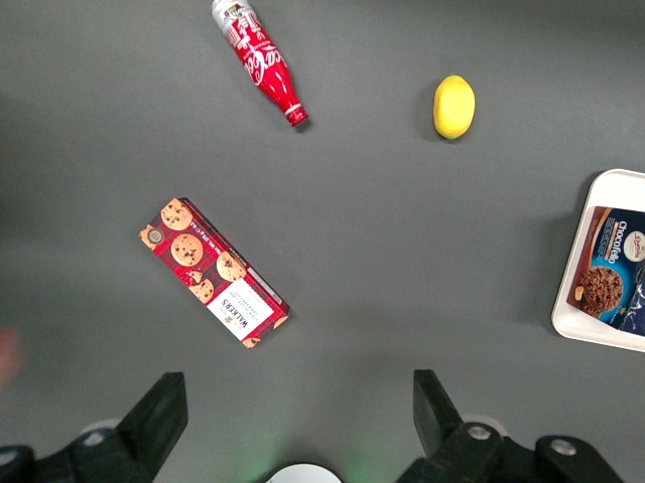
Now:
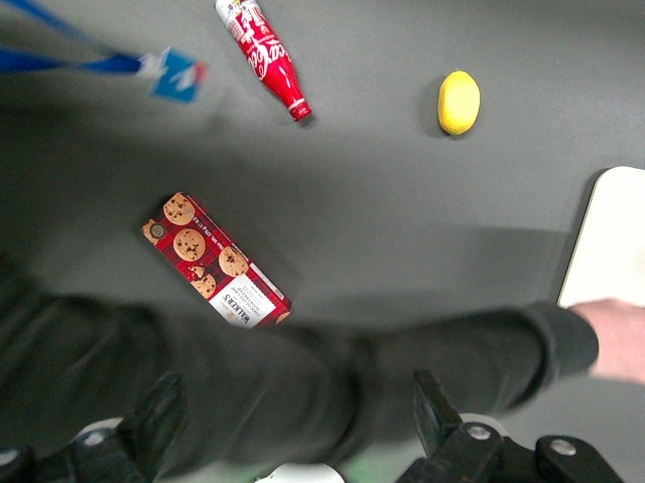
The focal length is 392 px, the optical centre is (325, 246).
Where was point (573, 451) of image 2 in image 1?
on the gripper
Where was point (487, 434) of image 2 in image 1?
on the gripper
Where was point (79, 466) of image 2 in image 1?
on the gripper
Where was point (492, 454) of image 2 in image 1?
on the gripper
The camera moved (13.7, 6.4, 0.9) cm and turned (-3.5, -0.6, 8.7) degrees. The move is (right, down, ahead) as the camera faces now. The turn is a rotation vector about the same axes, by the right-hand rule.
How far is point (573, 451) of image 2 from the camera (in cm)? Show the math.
Match in image 1: it moves with the camera, so can't triangulate
Estimated depth ≈ 9.3 cm
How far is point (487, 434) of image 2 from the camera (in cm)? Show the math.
Match in image 1: it moves with the camera, so can't triangulate
Estimated depth ≈ 10.2 cm
